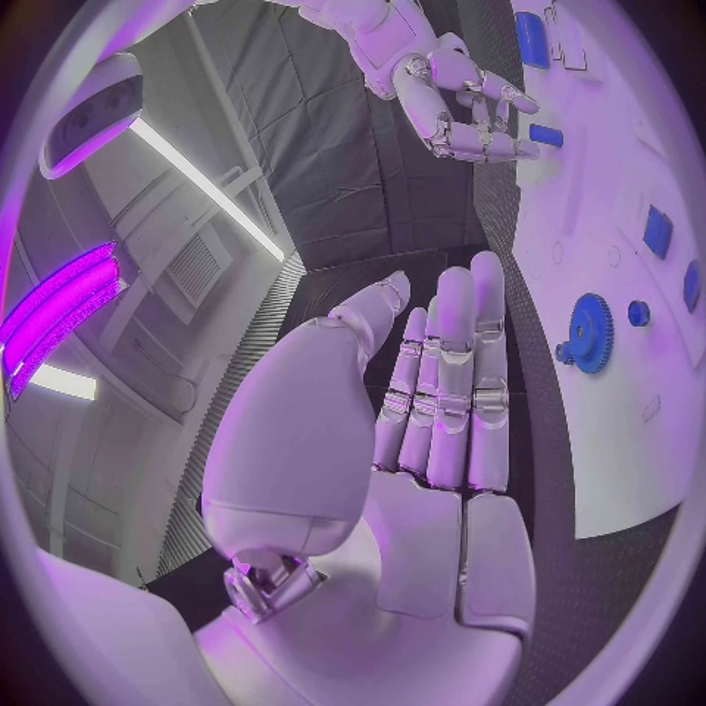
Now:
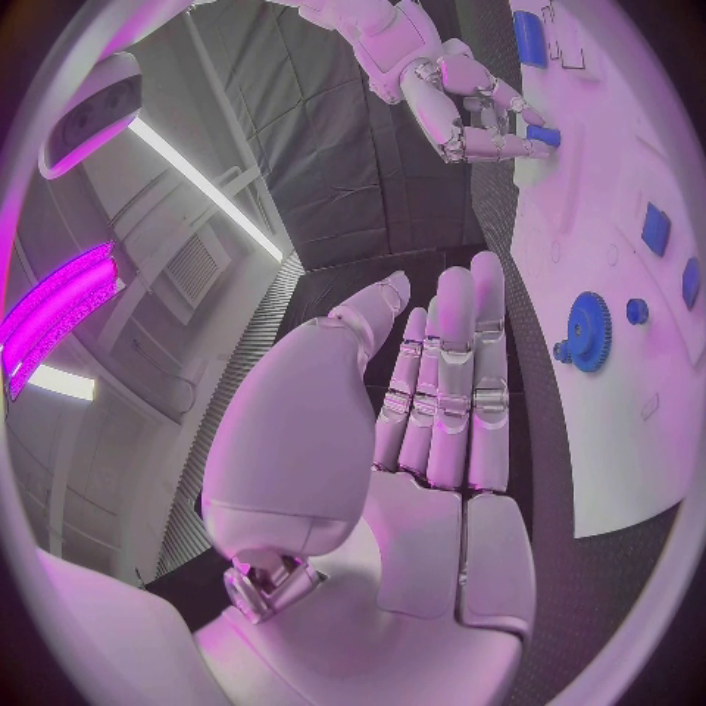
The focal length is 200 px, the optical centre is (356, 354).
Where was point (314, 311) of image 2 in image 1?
[315, 311]
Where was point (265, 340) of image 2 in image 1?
[266, 340]
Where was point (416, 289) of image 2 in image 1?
[417, 289]
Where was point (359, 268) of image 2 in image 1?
[361, 268]
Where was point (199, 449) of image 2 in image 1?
[200, 448]
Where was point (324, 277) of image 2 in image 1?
[325, 277]
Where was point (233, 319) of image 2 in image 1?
[234, 319]
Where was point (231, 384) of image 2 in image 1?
[233, 384]
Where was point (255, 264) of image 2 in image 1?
[256, 263]
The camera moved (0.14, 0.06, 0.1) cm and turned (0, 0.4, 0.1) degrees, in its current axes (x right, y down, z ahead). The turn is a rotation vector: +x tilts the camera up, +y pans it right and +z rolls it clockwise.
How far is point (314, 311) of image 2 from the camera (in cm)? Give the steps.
Match in image 1: (315, 311)
Lens distortion: too large to triangulate
Depth ~ 119.9 cm
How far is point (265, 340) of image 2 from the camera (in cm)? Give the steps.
Match in image 1: (266, 340)
Lens distortion: small
Corrected for the turn = (266, 340) rotated by (0, -0.4, -0.1) degrees = (264, 340)
Shift in x = 264 - 265 = -1 px, too small to triangulate
Depth ~ 123.3 cm
